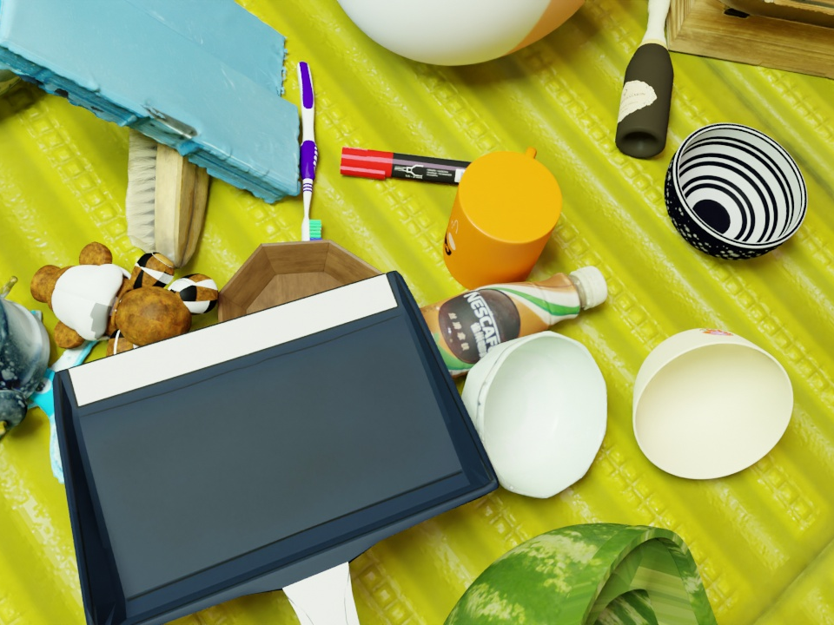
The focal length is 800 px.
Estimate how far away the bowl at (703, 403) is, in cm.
61.3
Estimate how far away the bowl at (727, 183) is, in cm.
69.3
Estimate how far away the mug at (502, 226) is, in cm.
63.0
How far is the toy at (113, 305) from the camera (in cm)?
55.6
